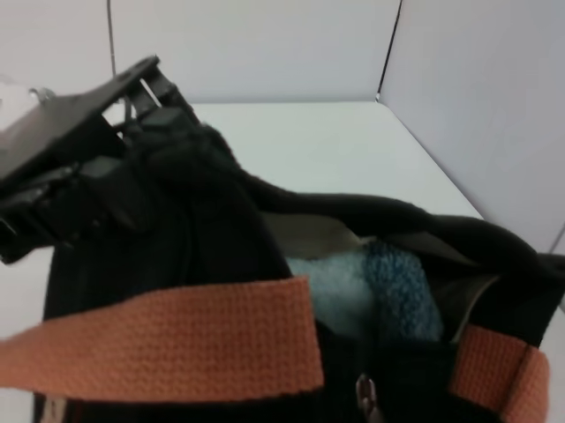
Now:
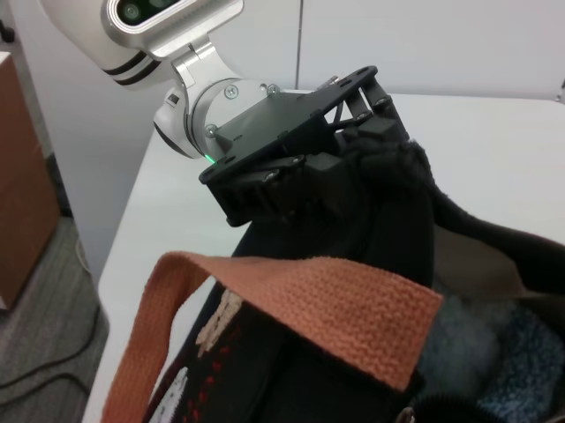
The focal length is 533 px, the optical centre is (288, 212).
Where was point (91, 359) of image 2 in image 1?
out of view
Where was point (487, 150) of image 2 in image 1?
[321, 154]
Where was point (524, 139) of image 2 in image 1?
[353, 141]
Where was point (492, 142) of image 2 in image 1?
[324, 146]
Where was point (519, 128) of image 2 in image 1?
[347, 130]
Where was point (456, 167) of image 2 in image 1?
[294, 174]
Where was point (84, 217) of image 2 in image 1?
out of view
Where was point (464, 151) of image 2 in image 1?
[300, 157]
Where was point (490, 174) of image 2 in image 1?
[326, 176]
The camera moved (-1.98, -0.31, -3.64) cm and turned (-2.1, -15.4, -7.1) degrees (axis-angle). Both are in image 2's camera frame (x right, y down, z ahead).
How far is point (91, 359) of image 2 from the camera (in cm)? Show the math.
In image 1: out of view, so can't triangulate
Depth by eye ≈ 132.9 cm
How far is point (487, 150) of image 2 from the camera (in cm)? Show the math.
In image 1: (321, 154)
Lens distortion: small
With the camera's turn undone = (321, 154) rotated by (2.1, 15.4, 7.1) degrees = (480, 144)
Disparity in x = 480 - 487 = -7 px, too small to triangulate
Depth by eye ≈ 69.4 cm
